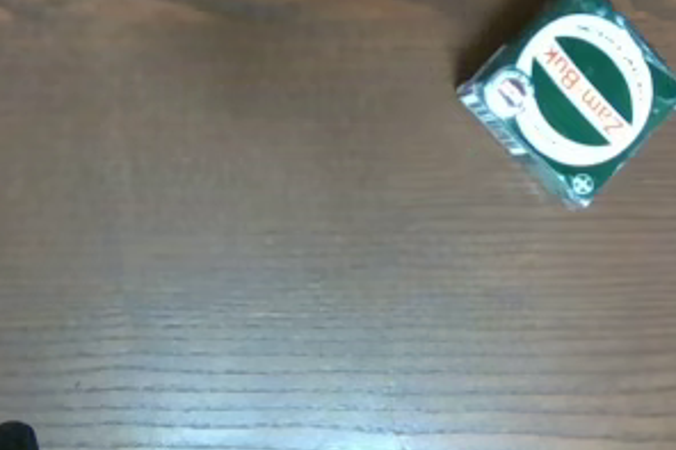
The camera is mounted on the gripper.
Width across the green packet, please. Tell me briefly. About 2.6 inches.
